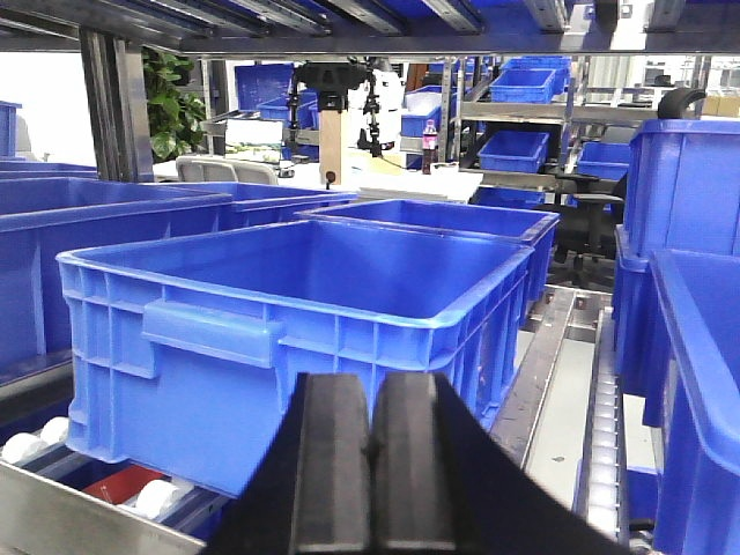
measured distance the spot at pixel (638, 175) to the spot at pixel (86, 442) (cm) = 66.2
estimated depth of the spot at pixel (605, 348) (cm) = 81.3
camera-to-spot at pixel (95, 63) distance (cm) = 115.2
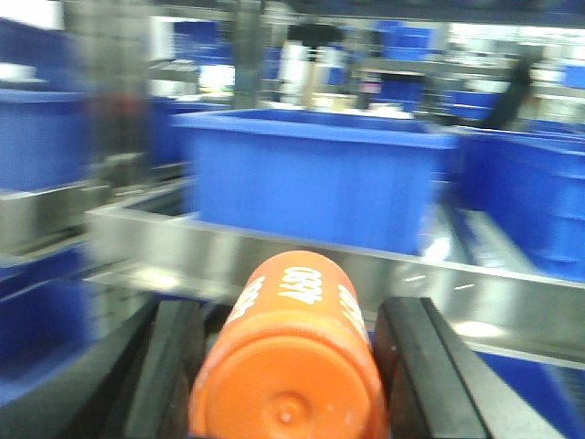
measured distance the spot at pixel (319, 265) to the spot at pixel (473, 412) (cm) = 7.2
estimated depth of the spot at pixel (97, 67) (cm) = 64.2
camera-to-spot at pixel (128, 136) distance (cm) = 70.3
